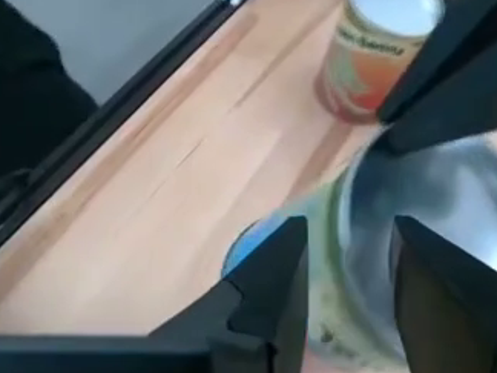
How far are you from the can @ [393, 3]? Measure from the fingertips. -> 26.0 cm
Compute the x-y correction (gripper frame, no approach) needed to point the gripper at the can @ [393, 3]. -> right 5.0 cm, up 3.3 cm
